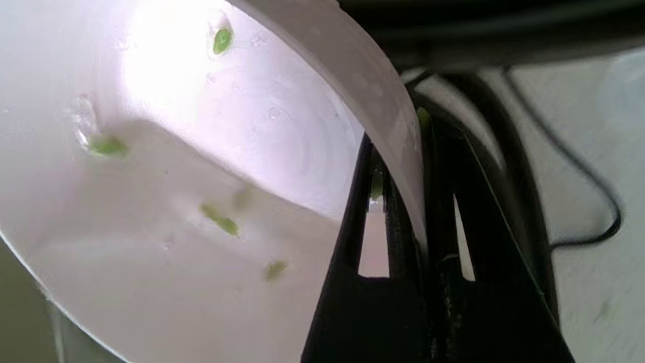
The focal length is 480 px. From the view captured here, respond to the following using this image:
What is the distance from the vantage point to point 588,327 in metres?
0.357

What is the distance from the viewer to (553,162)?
1.282ft

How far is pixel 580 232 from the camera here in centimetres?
37.7

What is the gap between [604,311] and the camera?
14.17 inches

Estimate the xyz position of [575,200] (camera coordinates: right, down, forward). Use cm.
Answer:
(21.0, 1.6, 38.4)

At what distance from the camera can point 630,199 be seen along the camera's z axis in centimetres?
38.5

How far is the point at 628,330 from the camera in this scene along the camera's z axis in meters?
0.357

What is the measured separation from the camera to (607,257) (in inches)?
14.63

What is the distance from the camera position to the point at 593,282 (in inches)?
14.40

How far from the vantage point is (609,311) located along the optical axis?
0.360 meters
